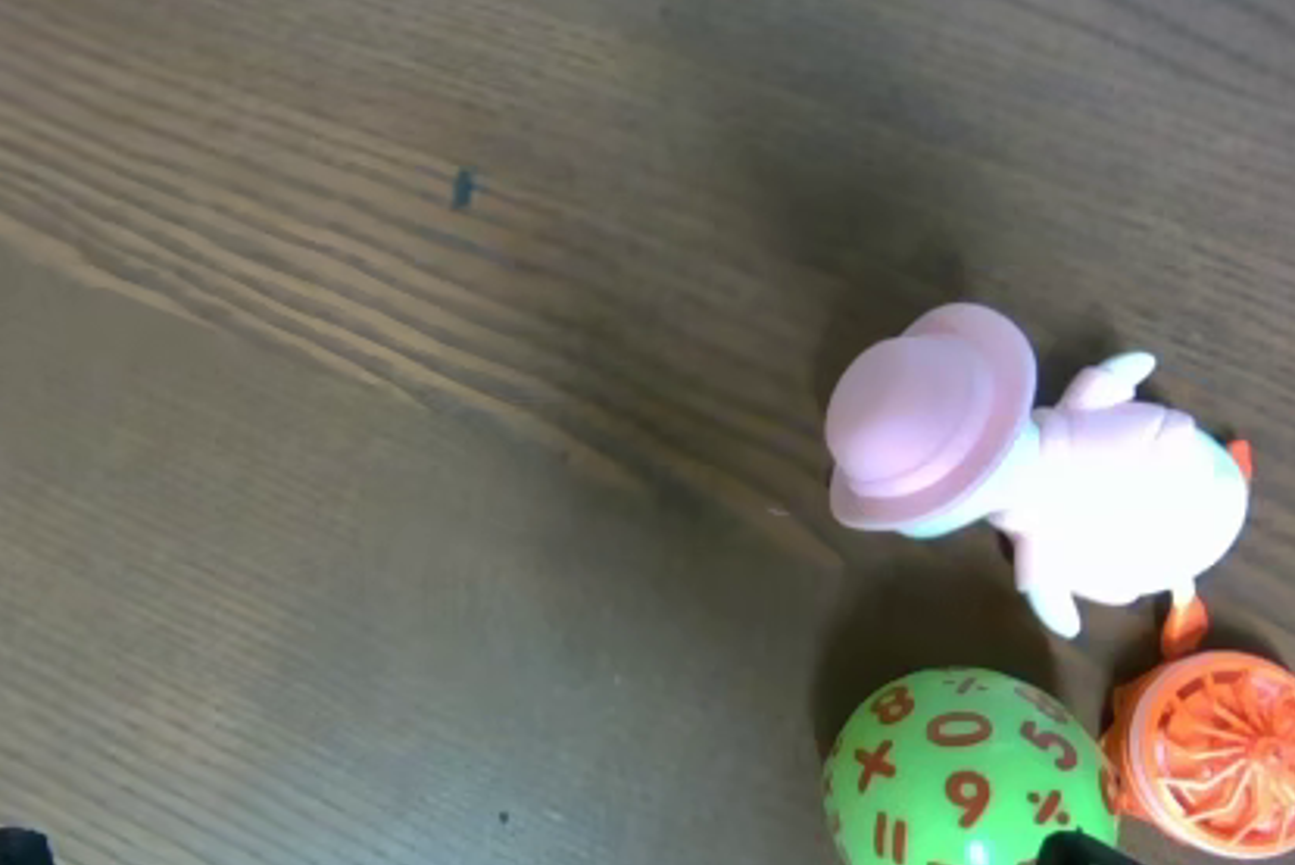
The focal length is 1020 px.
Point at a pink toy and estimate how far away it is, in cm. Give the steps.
Position in the image: (1109, 485)
Endpoints: (851, 365), (1221, 553)
Size in the image = √((1221 − 851)² + (553 − 365)²) = 415 px
Real size ≈ 10.3 cm
Depth = focal length × real size ÷ size in the image = 1020 × 10.3 ÷ 415 = 25.3 cm
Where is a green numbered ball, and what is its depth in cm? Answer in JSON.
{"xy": [962, 763], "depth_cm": 22.5}
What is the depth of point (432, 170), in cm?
33.2
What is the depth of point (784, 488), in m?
0.304
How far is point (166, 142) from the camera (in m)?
0.341
